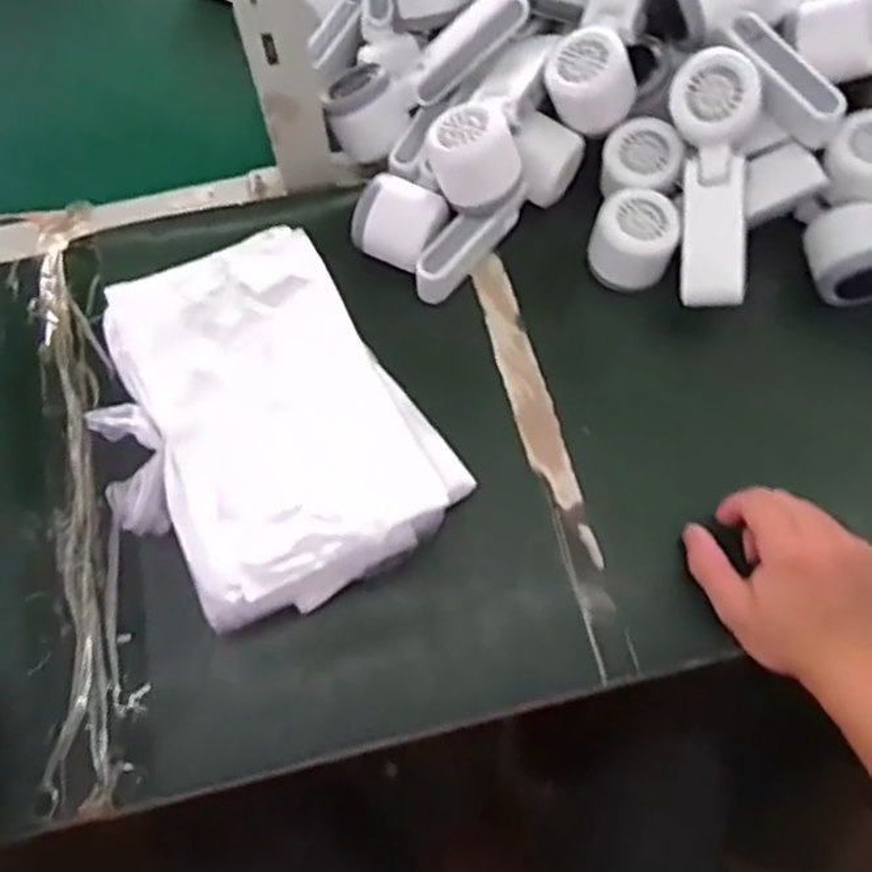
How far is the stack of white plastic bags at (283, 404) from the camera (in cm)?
52.8
